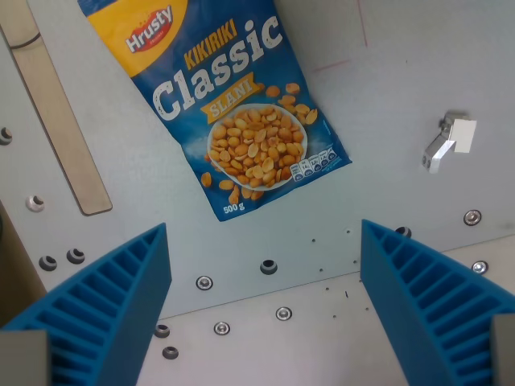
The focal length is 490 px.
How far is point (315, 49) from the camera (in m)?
0.426
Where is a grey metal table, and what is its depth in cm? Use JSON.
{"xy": [385, 161], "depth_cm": 46.9}
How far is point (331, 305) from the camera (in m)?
0.532
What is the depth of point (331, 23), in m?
0.418
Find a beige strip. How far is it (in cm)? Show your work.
Pixel: (55, 121)
Edge pixels: (38, 112), (67, 99)
Size in pixels = √((67 − 38)² + (112 − 99)²) = 32 px
True size ≈ 3.0 cm
Distance from the camera = focal length × true size ÷ size in pixels = 490 × 3.0 ÷ 32 = 45.9 cm
